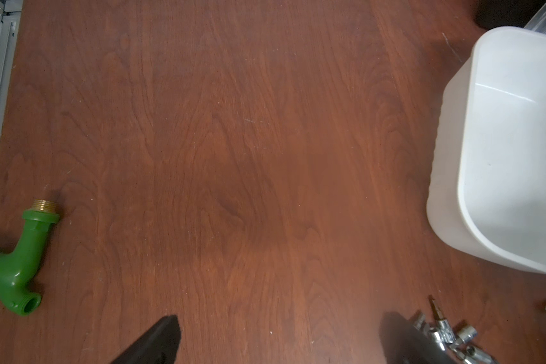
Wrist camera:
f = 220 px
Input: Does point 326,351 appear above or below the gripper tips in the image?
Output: Below
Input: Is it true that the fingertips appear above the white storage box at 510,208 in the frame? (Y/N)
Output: N
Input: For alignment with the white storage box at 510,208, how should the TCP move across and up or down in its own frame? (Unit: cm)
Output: Right 27.7 cm, then down 4.2 cm
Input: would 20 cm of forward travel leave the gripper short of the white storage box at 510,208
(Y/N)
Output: N
